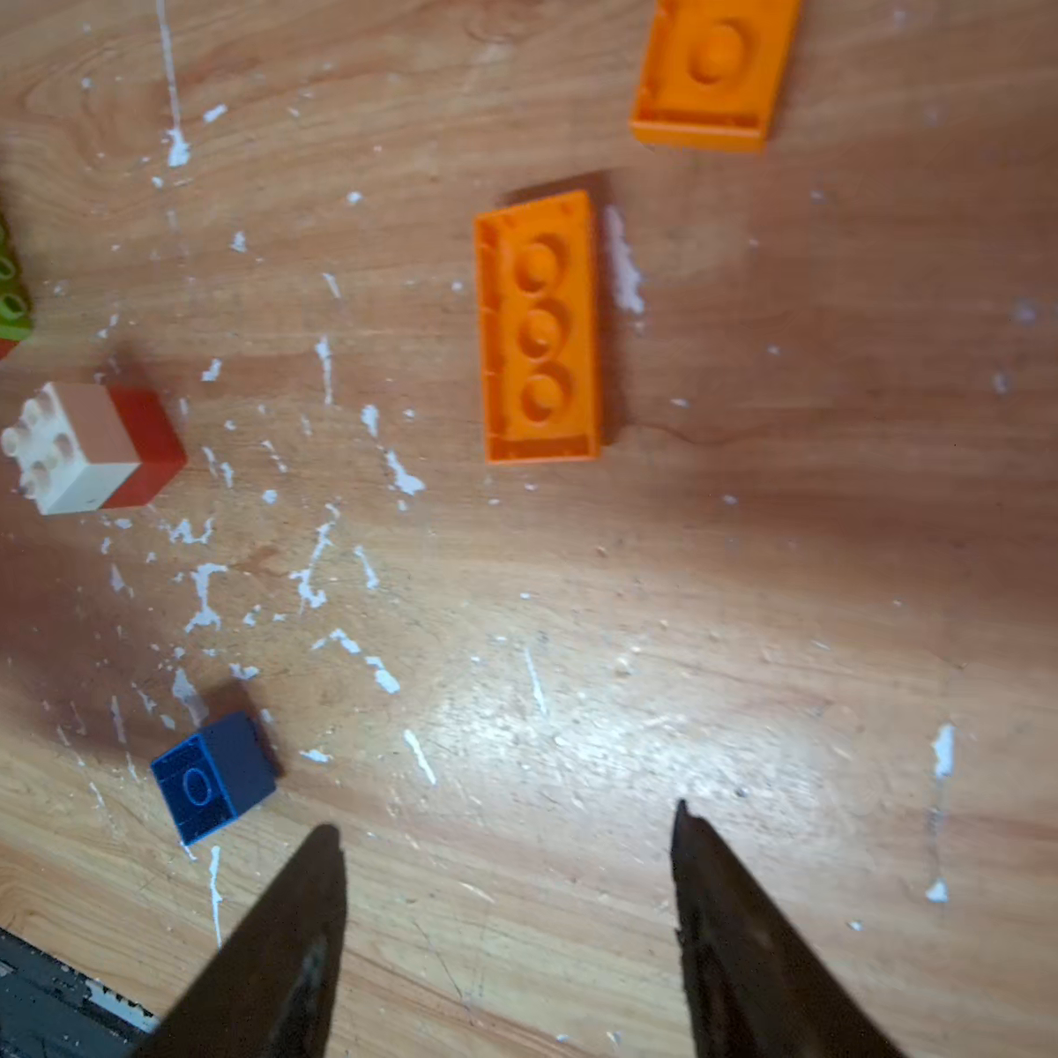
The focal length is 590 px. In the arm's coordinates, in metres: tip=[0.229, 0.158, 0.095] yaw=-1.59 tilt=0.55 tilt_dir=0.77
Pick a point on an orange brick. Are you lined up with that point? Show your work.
Orange brick: at (536, 255)
Spot straight below the gripper: (627, 680)
Offset right in the image: about -0.024 m
Offset up in the image: about 0.111 m
Image right, in the arm's axes = (cos(yaw), sin(yaw)) = (cos(-1.59), sin(-1.59)) = (-0.019, -1.000)
Image up, in the arm's axes = (-sin(yaw), cos(yaw)) = (1.000, -0.019)
Move = offset right * image right + offset up * image up = -0.024 * (-0.019, -1.000) + 0.111 * (1.000, -0.019) = (0.111, 0.022) m
New position = tip + move = (0.229, 0.158) + (0.111, 0.022) = (0.340, 0.180) m
Length of the move = sqrt(0.111^2 + 0.022^2) = 0.113 m
Lined up (within 0.02 m)? 0.113 >= 0.02, so no
